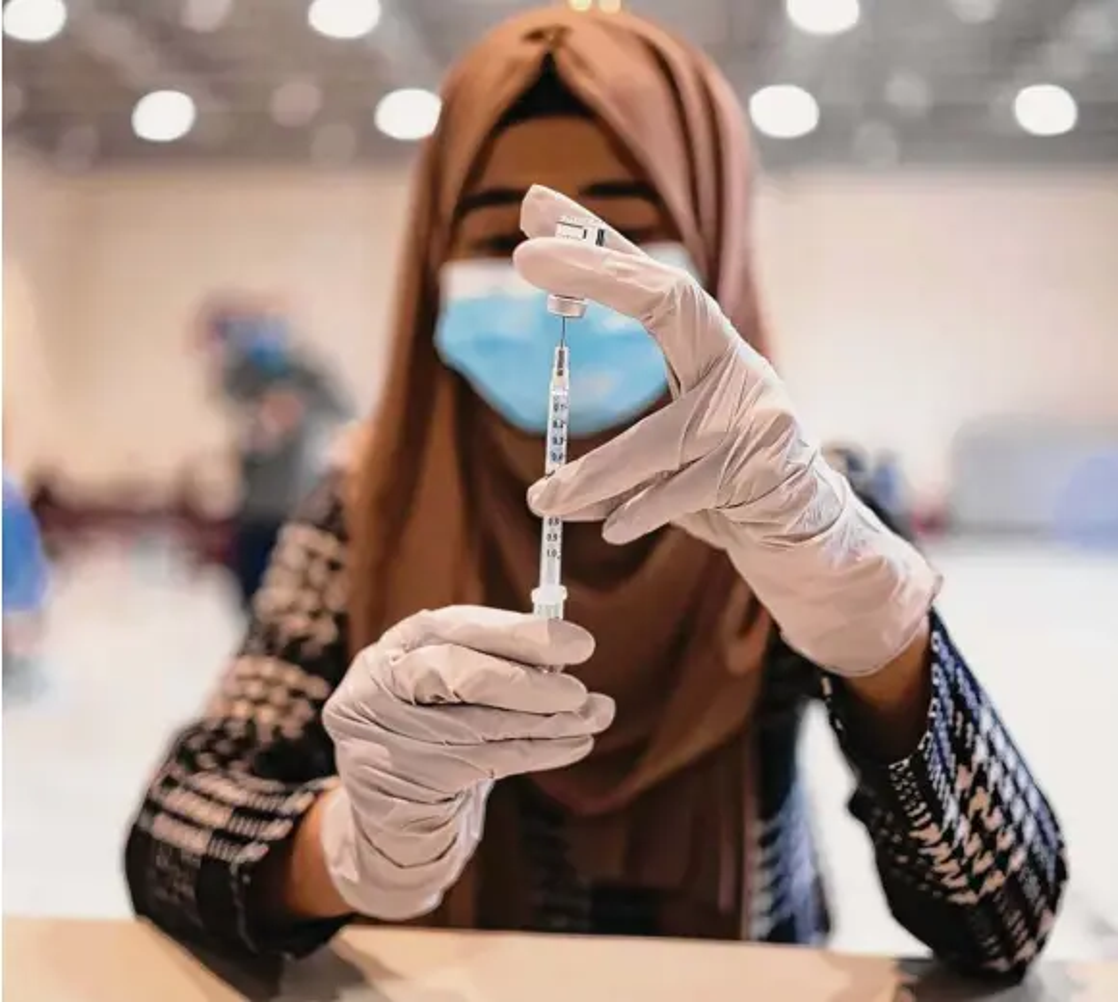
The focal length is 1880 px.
**What is the depth value of the blue face mask?**
0.951 metres

**nearer the camera? the white latex glove seen at (729, 461) or the patterned sleeve seen at (249, 756)**
the white latex glove

**distance from camera to the woman?**
0.985 metres

